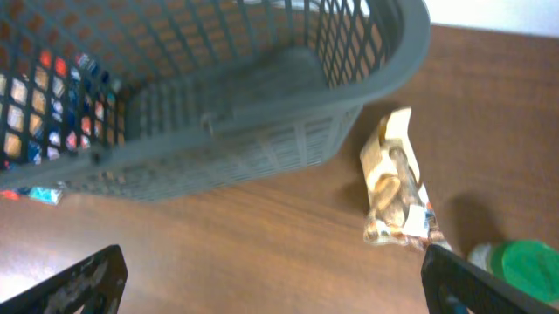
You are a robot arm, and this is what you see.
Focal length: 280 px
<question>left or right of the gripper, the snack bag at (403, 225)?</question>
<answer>Right.</answer>
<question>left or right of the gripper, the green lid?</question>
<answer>Right.</answer>
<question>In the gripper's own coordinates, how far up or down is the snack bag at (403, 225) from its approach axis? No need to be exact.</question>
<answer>Down by 0.17 m.</answer>
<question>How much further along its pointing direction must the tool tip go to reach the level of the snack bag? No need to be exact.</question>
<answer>About 0.24 m.</answer>
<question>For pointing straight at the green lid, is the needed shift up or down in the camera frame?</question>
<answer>Down.</answer>
